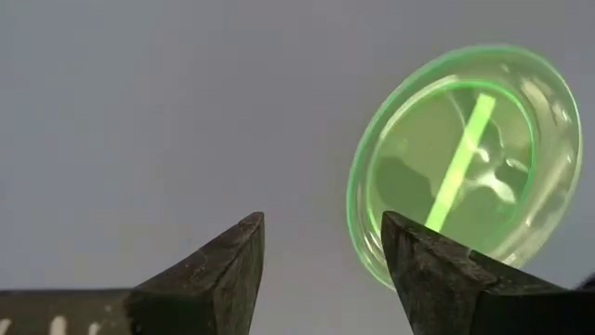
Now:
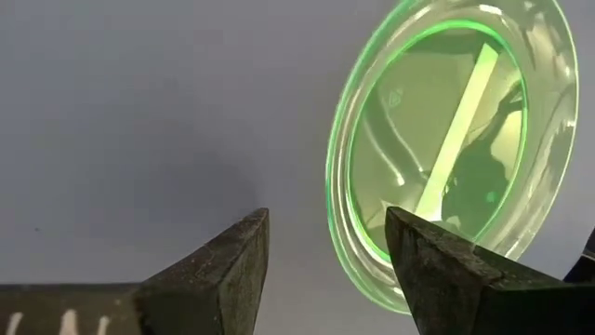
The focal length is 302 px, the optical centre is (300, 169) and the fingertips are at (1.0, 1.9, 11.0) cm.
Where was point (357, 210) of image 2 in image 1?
[375, 219]
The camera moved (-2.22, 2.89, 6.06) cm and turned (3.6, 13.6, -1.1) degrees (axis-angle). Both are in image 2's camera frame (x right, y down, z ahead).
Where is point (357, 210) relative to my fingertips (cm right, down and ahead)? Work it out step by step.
In image 1: (375, 219)
Lens distortion: small
Corrected for the turn = (375, 219) rotated by (-3.6, -13.6, 1.1) degrees = (301, 238)
Shift in x = 301 - 357 = -56 px
Pixels from centre = 301 - 300 = 1 px
Depth = (focal length * move right - pixels from centre * move ahead) / shift = (302 * (-2.22) - 1 * 6.06) / (-56) = (-670.44 - 6.06) / (-56) = -676.5 / (-56) = 12.1 cm
Right of the camera = (x - centre x) * depth / focal length = (357 - 300) * 12.1 / 302 = 2.3 cm
Down from the camera = (y - centre y) * depth / focal length = (210 - 169) * 12.1 / 302 = 1.6 cm
Offset = (right, down, depth) - fingertips = (2.3, 1.6, 12.1) - (1.0, 1.9, 11.0) = (1.3, -0.3, 1.1) cm
Between the fingers? maybe
